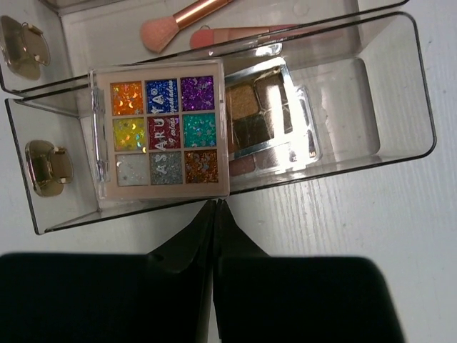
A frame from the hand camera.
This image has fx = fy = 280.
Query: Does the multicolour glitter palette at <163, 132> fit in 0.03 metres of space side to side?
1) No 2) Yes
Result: 1
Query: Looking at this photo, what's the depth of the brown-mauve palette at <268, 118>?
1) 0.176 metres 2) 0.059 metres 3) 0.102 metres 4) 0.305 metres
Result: 1
